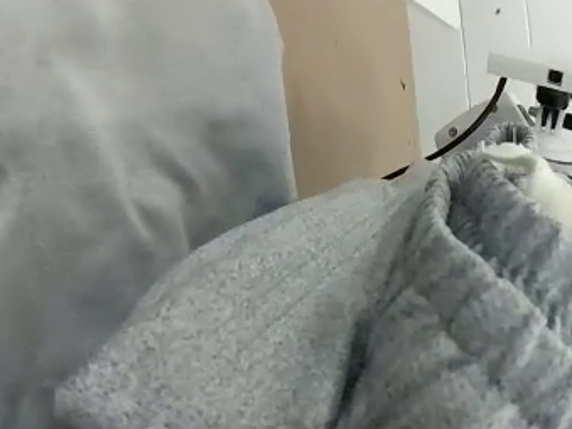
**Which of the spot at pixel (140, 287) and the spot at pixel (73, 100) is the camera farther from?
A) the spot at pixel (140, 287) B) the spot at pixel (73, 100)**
A) the spot at pixel (140, 287)

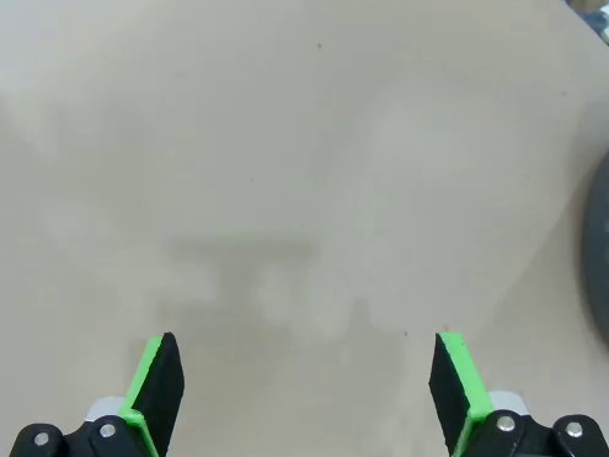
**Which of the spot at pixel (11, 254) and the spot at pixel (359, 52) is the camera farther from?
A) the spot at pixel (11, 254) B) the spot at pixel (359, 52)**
B) the spot at pixel (359, 52)

